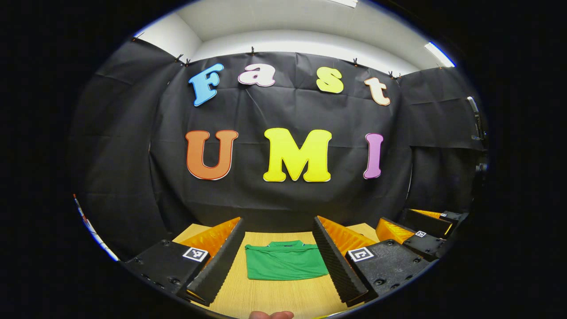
the spot at <331, 71> depth from viewpoint: 76.7 centimeters
the spot at <257, 201> observed depth: 67.4 centimeters
real distance the spot at <260, 65> to the spot at <224, 219>: 110.7 centimeters
the spot at <331, 71> to the spot at <183, 134> dist: 107.4 centimeters
the spot at <186, 112> camera depth: 67.2 centimeters
camera-to-spot at <368, 174> distance: 67.4 centimeters
3D distance between the spot at <186, 112> and the spot at <368, 174>: 114.0 centimeters
